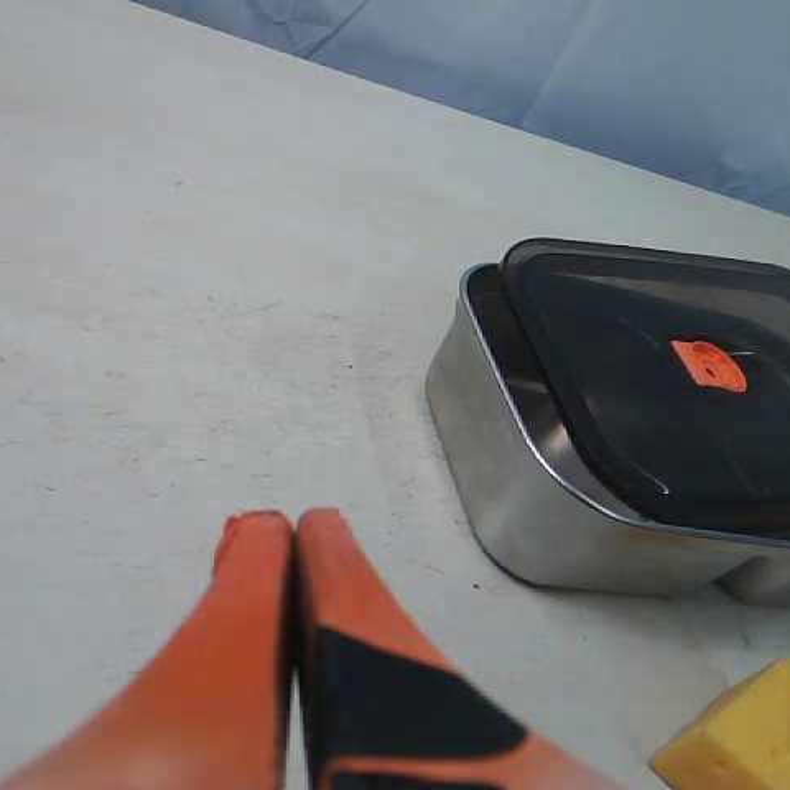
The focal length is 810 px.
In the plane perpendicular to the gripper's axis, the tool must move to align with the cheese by 152 mm right and 142 mm down.
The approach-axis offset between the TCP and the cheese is 108 mm.
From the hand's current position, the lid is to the right.
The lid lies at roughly 320 mm from the camera.
